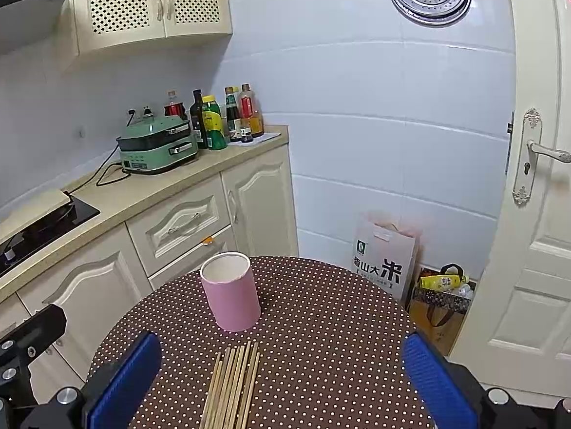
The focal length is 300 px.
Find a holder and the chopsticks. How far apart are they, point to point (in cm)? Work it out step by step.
Holder: pixel (231, 292), depth ≈ 43.2 cm
Chopsticks: pixel (223, 424), depth ≈ 33.6 cm
Difference across the image ≈ 16.3 cm
Depth difference = 43.2 - 33.6 = 9.6 cm
Total distance = sqrt(difference across the image^2 + depth difference^2) = sqrt(16.3^2 + 9.6^2) = 18.9 cm
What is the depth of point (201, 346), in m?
0.460
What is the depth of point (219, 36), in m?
1.137
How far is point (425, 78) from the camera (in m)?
0.790
